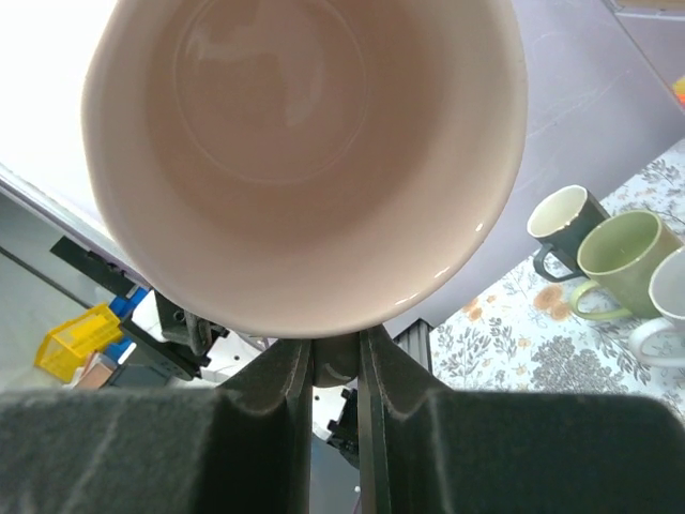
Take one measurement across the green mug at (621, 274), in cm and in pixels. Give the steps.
Physical span ≈ 12.6 cm
Edges: (606, 320), (643, 210)
Span in pixels = √((643 - 606)² + (320 - 210)²) = 116 px
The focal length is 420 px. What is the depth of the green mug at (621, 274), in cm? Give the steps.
Depth = focal length · physical span / span in pixels = 420 · 12.6 / 116 = 45.6 cm
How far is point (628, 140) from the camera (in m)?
0.644
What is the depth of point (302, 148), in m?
0.141
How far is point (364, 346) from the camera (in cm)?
10.6
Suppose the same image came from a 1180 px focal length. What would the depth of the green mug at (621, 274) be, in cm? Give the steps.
Depth = focal length · physical span / span in pixels = 1180 · 12.6 / 116 = 128.2 cm
